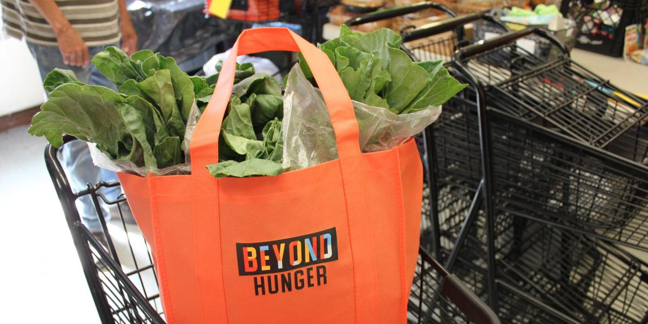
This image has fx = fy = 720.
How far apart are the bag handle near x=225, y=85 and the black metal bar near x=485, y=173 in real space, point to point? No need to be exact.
about 0.7 m
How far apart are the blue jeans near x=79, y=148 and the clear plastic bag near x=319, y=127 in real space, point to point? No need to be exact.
about 1.5 m
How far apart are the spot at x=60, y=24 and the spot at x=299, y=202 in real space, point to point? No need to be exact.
about 1.2 m
